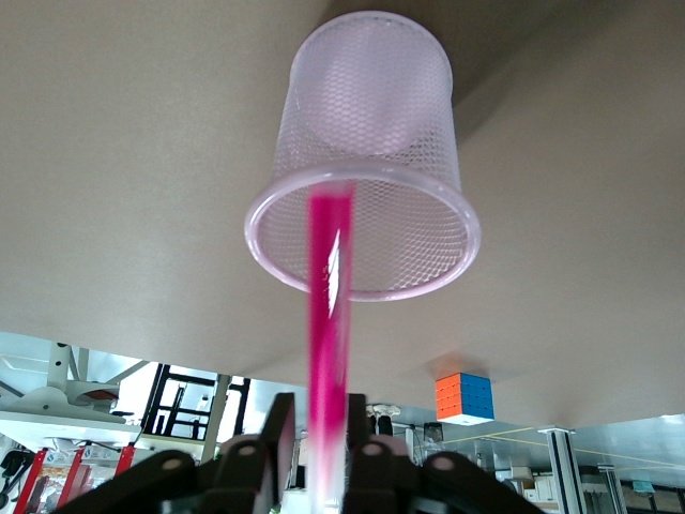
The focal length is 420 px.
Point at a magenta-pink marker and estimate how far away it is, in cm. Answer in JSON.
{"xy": [332, 200], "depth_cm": 12.3}
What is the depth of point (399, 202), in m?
0.20
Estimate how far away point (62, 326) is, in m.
0.52
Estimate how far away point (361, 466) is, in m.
0.11
